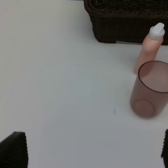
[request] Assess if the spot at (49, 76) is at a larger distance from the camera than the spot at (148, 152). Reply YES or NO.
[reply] YES
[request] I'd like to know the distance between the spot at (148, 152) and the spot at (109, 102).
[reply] 11.7cm
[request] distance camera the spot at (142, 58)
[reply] 43.7cm
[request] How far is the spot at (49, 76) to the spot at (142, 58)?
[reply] 20.0cm
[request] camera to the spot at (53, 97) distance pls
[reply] 42.9cm
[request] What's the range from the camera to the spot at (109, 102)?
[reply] 42.7cm
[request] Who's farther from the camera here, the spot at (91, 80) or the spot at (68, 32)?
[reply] the spot at (68, 32)
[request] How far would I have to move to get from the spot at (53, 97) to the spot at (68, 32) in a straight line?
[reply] 19.7cm
